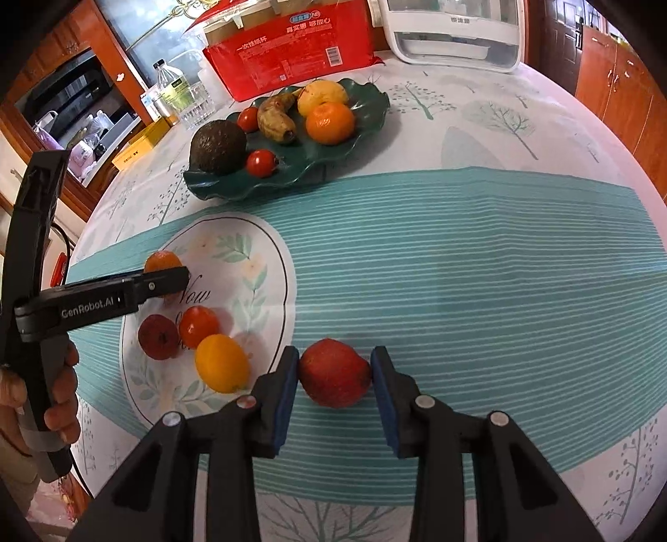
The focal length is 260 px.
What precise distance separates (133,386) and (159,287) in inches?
4.18

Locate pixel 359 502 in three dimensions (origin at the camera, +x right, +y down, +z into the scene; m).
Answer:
(0.013, 0.114, 0.099)

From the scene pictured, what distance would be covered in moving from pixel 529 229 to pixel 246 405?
0.650 ft

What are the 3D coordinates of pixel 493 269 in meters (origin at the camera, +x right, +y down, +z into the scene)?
(0.099, -0.011, 0.136)

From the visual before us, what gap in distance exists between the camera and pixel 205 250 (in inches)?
8.02

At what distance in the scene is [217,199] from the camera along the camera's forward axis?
235 millimetres

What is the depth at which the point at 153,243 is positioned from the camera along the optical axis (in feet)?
0.778

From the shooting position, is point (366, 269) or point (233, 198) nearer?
point (366, 269)

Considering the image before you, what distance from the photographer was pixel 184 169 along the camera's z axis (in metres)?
0.298

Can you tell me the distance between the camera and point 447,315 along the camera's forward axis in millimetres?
133

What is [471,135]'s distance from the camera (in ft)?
0.632

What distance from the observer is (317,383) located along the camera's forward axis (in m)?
0.107

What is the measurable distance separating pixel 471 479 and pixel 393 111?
336 millimetres

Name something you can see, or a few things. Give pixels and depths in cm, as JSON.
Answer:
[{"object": "dark red fruit", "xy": [158, 337], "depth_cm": 14.7}, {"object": "tomato", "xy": [199, 327], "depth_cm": 14.5}, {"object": "yellow fruit", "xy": [222, 362], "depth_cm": 12.5}]

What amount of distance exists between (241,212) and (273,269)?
0.079m

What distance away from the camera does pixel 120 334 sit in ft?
0.630

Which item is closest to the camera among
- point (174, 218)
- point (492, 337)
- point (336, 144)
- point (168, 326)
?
point (492, 337)
